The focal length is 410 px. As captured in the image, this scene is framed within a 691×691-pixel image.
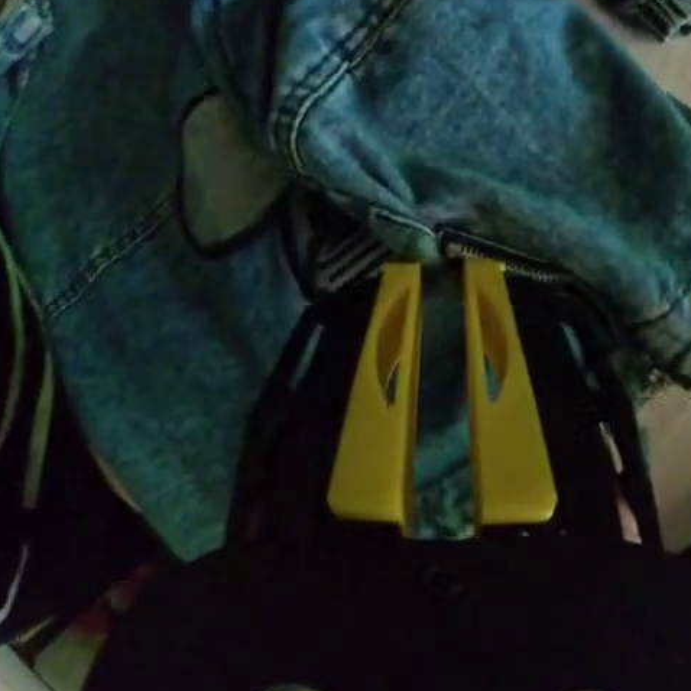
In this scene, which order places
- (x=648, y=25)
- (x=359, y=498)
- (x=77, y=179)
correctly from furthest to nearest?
(x=77, y=179) → (x=648, y=25) → (x=359, y=498)

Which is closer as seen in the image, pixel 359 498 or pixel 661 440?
pixel 359 498

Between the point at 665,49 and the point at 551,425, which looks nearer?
the point at 551,425

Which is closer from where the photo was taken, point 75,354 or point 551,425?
point 551,425

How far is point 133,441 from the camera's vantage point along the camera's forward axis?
264 mm

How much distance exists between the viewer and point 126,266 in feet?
0.82

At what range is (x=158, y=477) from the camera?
0.869 ft

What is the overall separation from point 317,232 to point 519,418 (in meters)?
0.17

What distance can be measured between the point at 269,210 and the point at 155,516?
0.729 feet

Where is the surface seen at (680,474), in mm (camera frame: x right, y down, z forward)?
(214, 98, 207)

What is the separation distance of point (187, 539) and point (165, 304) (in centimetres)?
16.1

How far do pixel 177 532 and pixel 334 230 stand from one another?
232 millimetres

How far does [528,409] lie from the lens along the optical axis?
0.240ft

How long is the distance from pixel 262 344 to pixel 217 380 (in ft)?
0.13

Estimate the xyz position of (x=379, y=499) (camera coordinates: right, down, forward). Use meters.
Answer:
(0.005, 0.026, 0.067)

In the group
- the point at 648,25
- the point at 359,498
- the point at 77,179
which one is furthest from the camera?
the point at 77,179

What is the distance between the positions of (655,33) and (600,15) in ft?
0.13

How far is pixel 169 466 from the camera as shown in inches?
10.35

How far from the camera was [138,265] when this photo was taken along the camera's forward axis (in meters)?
0.25

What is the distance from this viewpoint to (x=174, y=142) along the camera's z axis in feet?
0.76

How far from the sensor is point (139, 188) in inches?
9.51

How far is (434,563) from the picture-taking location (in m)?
0.05

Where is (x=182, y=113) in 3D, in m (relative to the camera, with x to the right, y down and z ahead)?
(-0.107, -0.134, 0.218)
